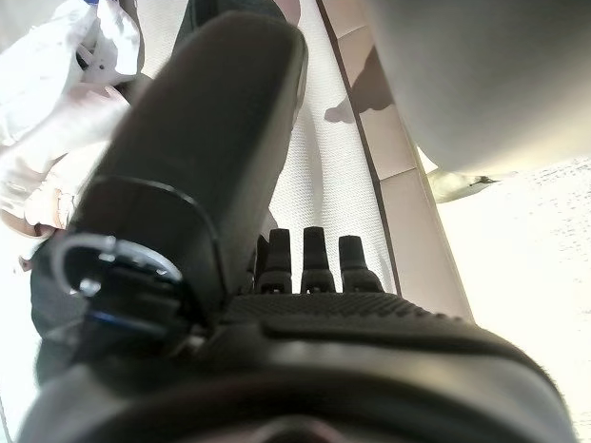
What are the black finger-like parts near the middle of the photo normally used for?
Gripping and holding things
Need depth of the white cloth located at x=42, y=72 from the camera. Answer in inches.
about 10.4 in
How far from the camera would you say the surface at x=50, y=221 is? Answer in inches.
about 11.6 in
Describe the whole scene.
Dark gripper parts fill much of the view, with a blurry grey shape at the upper right. Beyond them are a white textured surface, a tan strip with a dark edge, and a very bright pale area on the right. Rumpled white material is at the upper left, partly washed out by the light.
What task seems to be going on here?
It isn't clear from this photo.
